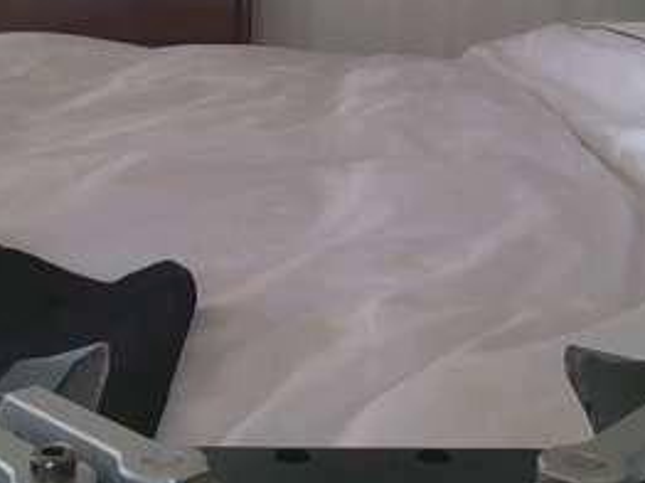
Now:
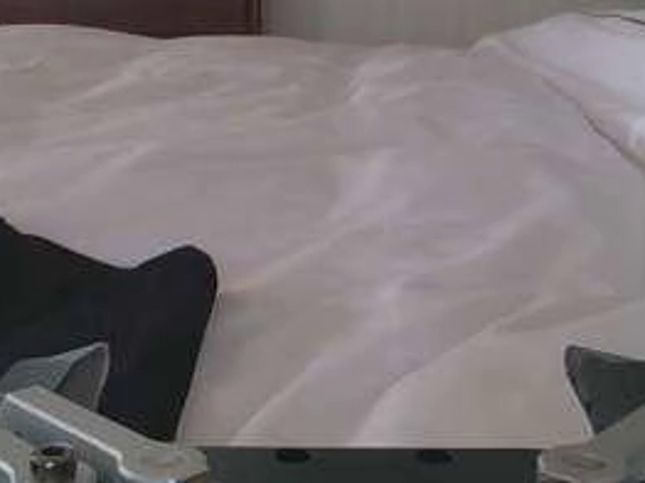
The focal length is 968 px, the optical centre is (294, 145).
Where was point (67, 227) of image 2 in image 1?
[48, 240]
